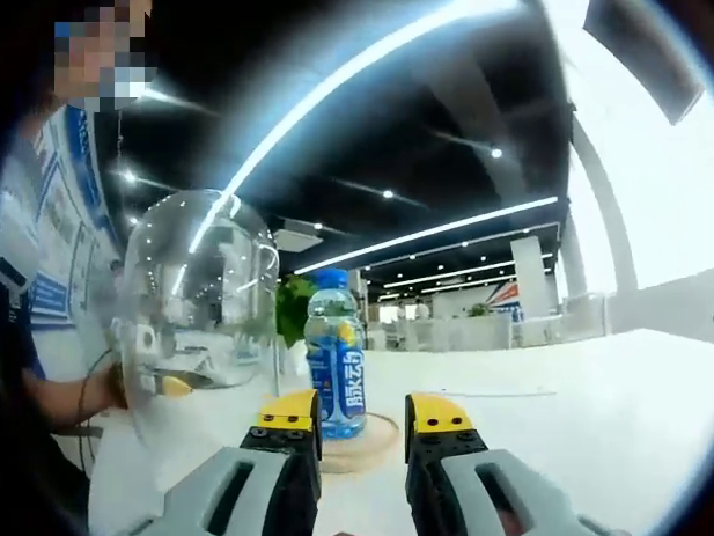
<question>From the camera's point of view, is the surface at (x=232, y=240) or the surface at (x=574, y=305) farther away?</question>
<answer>the surface at (x=574, y=305)</answer>
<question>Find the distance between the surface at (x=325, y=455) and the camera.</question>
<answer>20.0 cm</answer>
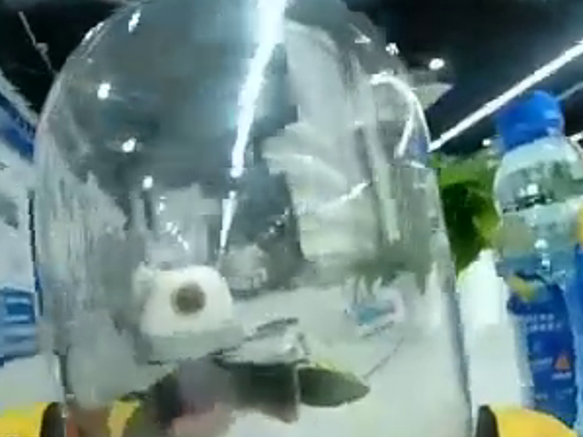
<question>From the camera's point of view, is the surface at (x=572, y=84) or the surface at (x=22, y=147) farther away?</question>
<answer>the surface at (x=572, y=84)</answer>
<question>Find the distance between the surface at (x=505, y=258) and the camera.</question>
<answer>19.2 cm</answer>
